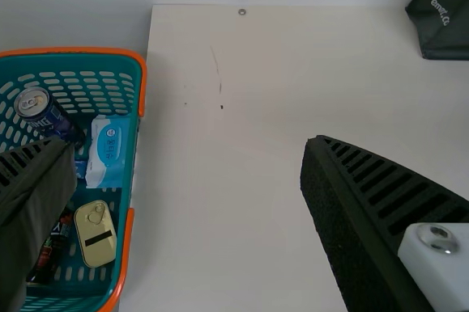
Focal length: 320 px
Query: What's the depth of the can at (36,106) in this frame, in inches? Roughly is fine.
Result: The camera is 19 in from the can at (36,106).
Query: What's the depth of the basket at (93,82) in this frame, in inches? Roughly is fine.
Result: The camera is 22 in from the basket at (93,82).
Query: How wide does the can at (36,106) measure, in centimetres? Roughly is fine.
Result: Close to 5 cm.
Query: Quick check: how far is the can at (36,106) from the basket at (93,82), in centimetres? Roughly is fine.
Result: roughly 10 cm
